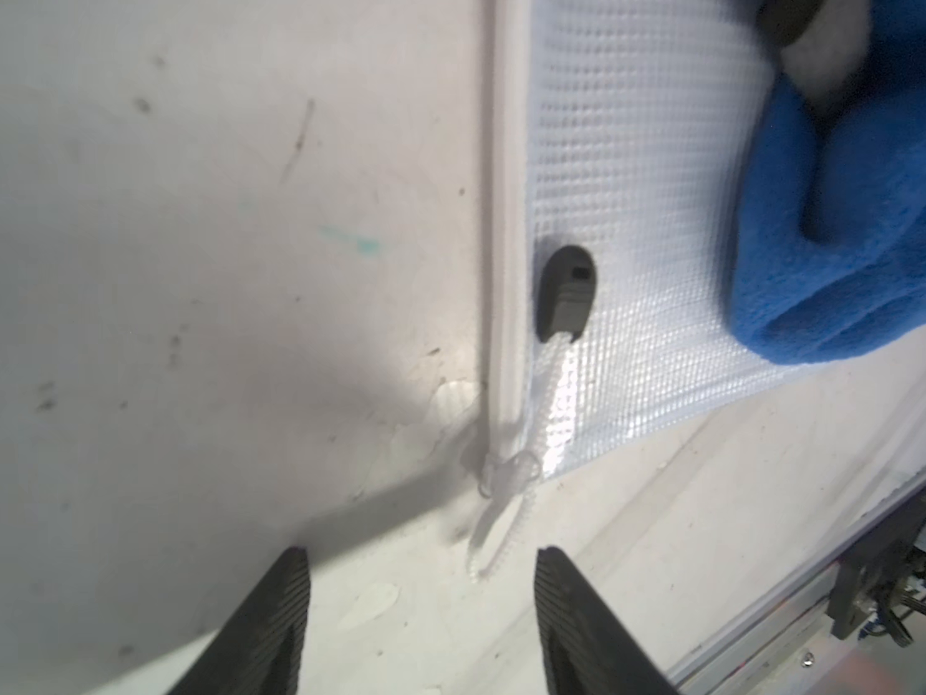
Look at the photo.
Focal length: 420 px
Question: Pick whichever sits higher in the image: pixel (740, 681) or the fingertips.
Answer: The fingertips are higher in the image.

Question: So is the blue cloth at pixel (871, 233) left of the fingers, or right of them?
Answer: That's right.

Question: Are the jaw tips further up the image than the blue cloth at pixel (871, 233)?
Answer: No.

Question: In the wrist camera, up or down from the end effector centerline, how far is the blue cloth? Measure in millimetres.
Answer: Shift 65 mm up to line up.

